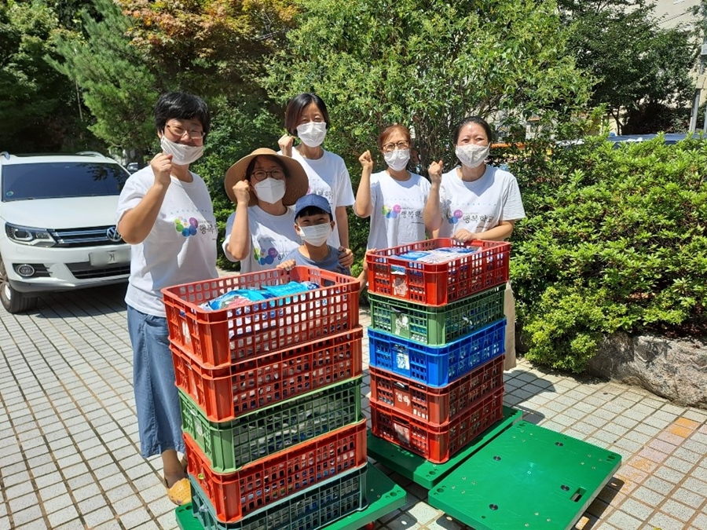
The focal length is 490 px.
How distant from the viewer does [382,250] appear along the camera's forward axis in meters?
3.10

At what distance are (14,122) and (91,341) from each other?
13.0 meters

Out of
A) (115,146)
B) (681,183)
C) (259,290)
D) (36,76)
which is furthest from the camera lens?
(36,76)

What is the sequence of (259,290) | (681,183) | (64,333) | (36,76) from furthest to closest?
(36,76) → (64,333) → (681,183) → (259,290)

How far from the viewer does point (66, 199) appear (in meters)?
6.95

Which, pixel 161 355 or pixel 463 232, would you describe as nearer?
pixel 161 355

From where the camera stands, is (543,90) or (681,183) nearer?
(681,183)

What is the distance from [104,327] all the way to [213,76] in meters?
4.99

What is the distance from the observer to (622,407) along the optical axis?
3.85 meters

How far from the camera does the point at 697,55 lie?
23438 mm

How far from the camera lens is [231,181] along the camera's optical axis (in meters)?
3.22

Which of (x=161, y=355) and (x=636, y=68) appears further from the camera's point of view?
(x=636, y=68)

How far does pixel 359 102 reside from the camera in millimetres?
5328

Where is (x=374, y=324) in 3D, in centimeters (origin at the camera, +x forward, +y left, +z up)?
(311, -13, -38)

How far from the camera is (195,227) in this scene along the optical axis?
270cm

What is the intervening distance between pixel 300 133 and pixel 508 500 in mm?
2646

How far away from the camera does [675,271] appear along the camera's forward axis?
3914 mm

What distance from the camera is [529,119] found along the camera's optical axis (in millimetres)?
5336

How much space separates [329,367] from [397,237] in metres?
1.67

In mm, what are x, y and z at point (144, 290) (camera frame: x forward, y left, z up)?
(2676, 1133, -137)

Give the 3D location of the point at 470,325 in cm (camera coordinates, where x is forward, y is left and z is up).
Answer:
(298, -71, -37)

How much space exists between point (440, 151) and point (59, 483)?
499cm

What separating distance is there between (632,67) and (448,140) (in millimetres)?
20042
